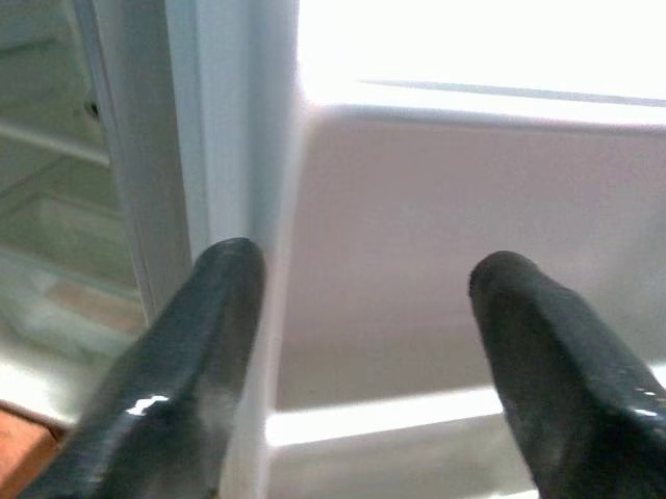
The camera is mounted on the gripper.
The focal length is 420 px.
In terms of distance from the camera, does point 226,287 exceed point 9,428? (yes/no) No
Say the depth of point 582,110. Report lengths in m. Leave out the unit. 0.125
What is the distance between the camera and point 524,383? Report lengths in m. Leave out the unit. 0.074
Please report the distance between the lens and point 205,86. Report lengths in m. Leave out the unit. 0.115
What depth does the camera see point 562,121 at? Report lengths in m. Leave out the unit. 0.124
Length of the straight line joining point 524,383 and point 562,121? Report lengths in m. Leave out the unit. 0.087
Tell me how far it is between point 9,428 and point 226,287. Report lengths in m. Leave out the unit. 0.802
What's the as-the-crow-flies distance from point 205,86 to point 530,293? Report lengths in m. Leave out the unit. 0.097
